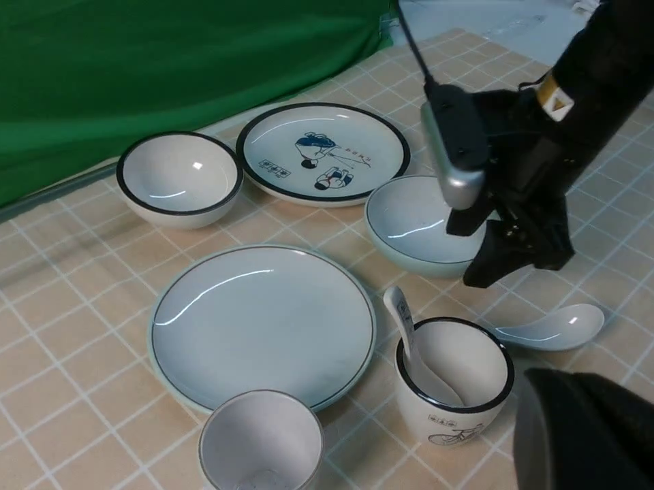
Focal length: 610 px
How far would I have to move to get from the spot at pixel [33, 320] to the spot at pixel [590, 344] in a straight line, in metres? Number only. 0.462
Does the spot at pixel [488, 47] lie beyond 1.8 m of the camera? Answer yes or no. No
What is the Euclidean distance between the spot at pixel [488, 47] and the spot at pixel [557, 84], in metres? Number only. 0.603
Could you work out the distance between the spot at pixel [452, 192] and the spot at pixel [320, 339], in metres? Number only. 0.184
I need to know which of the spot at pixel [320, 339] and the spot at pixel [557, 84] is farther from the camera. spot at pixel [320, 339]
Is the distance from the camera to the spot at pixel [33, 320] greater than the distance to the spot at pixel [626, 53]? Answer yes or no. Yes
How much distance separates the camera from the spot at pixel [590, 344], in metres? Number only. 0.521
